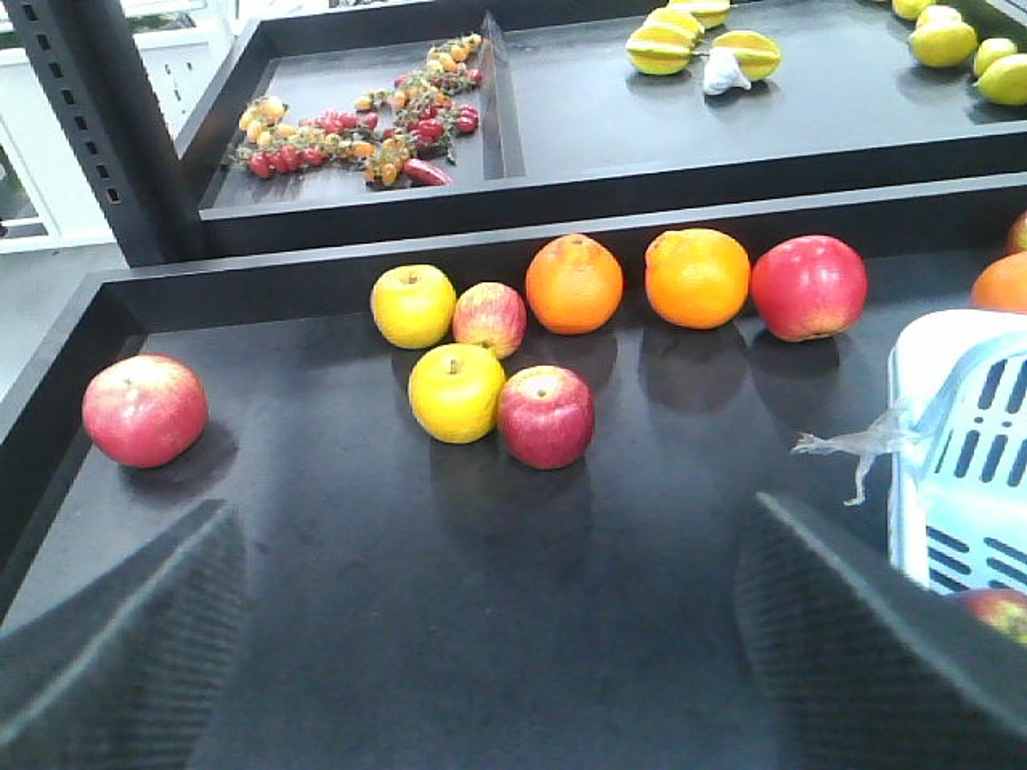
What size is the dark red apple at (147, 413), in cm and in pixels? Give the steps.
Physical span ≈ 9.1 cm
Edge pixels: (121, 360), (170, 459)
Span in the image = √((170 − 121)² + (459 − 360)²) = 110 px
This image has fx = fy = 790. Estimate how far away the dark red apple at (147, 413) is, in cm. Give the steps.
Depth = focal length × physical span / span in the image = 790 × 9.1 / 110 = 65.4 cm
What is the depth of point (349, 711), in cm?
49.0
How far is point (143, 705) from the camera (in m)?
0.076
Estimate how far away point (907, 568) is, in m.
0.370
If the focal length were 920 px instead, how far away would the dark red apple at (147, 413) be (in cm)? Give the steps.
Depth = focal length × physical span / span in the image = 920 × 9.1 / 110 = 76.1 cm
